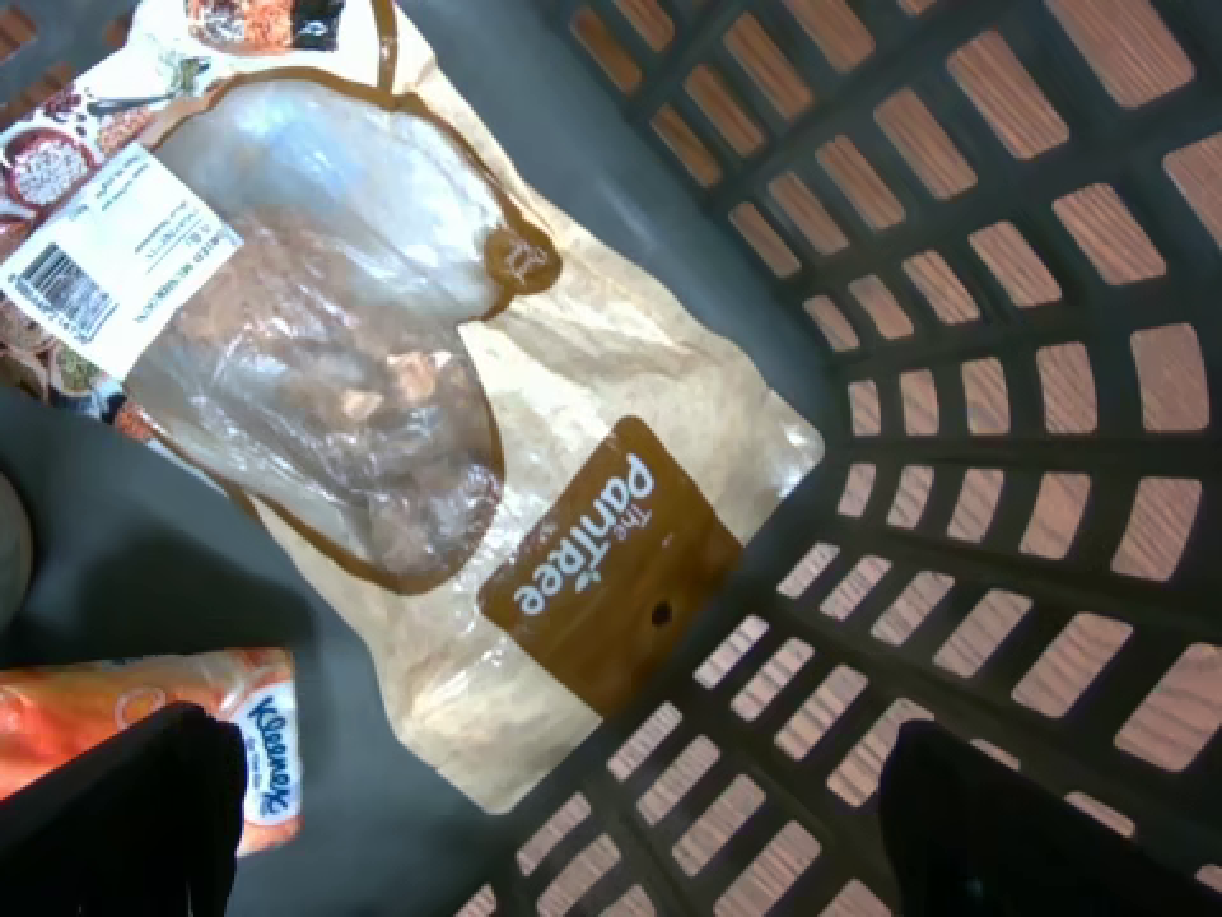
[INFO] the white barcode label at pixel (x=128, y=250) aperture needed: 5 centimetres.
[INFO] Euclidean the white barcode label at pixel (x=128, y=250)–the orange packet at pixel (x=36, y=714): 11 centimetres.
